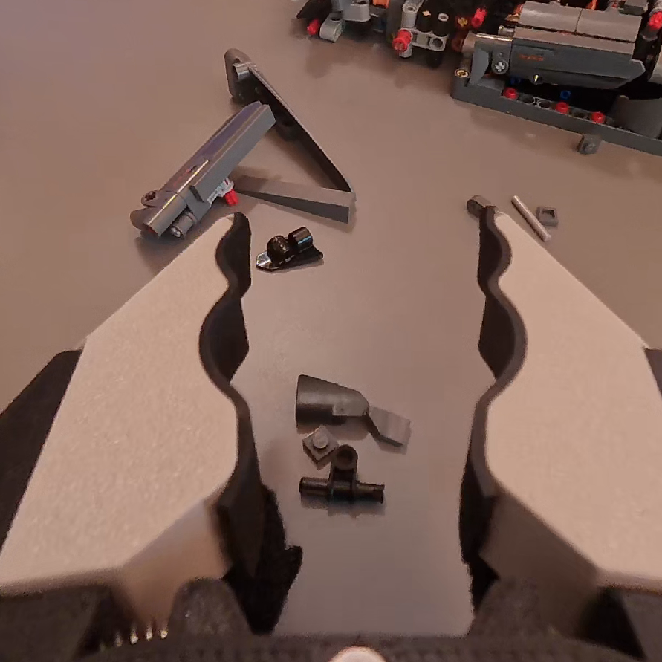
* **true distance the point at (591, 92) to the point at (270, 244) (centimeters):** 17.2
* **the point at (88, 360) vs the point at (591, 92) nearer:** point at (88, 360)
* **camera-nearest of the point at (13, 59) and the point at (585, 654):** point at (585, 654)
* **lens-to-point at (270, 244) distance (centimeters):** 21.7
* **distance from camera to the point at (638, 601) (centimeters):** 6.1
